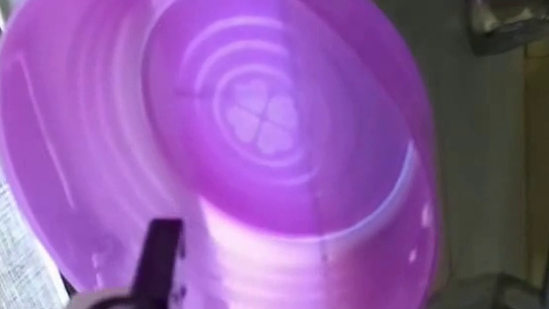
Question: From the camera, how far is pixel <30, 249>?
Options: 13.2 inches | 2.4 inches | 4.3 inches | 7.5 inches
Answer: 13.2 inches

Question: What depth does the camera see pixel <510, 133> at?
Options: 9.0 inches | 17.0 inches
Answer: 17.0 inches

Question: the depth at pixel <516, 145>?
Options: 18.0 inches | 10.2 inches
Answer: 18.0 inches

